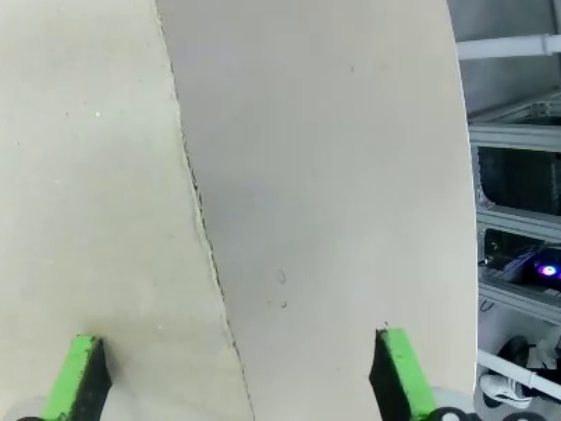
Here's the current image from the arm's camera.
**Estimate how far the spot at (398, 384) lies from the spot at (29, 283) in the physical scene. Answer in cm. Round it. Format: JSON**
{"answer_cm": 10}

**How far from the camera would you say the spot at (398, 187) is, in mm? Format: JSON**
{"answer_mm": 404}

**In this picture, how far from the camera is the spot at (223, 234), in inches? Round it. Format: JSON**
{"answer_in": 13}

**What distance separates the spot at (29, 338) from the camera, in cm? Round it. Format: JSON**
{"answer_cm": 14}

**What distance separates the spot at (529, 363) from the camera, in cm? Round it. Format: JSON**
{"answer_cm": 196}

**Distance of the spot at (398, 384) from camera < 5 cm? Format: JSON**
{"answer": false}

